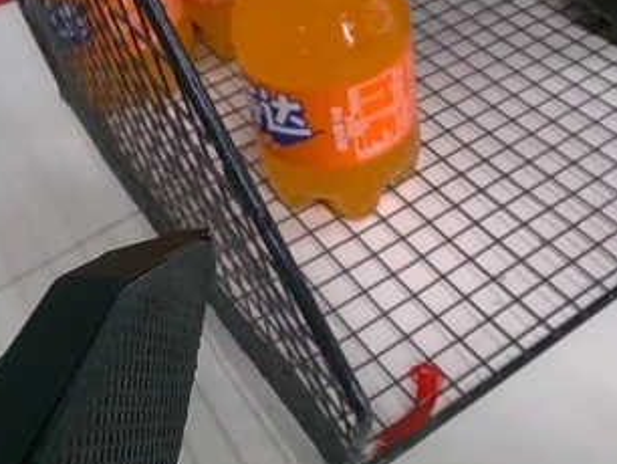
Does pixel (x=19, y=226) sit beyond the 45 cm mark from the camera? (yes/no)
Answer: No
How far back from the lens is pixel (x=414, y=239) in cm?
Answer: Close to 28.9 cm.
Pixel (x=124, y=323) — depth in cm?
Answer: 7.8 cm or so.
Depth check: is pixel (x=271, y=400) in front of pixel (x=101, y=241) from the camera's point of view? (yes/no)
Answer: Yes
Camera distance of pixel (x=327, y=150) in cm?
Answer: Close to 27.1 cm.
